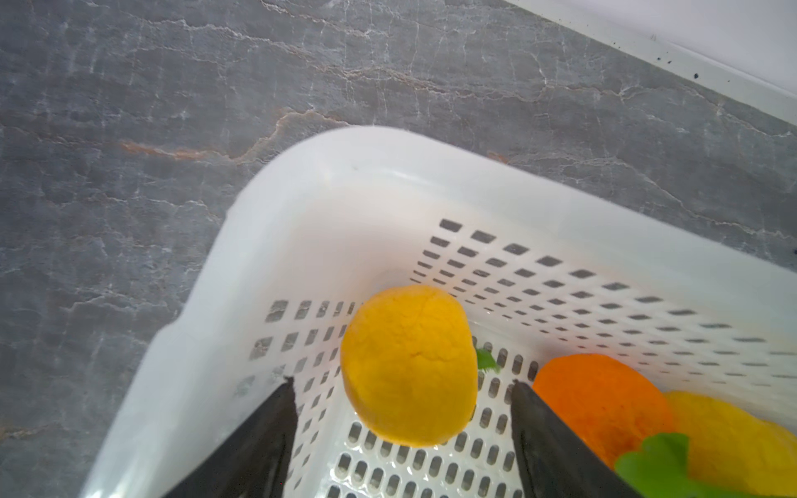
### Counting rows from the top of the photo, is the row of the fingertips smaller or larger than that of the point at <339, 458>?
smaller

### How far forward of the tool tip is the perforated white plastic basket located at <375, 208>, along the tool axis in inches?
0.8

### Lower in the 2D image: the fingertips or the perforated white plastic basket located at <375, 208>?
the fingertips

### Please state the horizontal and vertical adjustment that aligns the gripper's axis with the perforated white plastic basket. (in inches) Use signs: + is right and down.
-0.3, -2.2

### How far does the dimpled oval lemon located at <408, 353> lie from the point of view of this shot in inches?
4.2

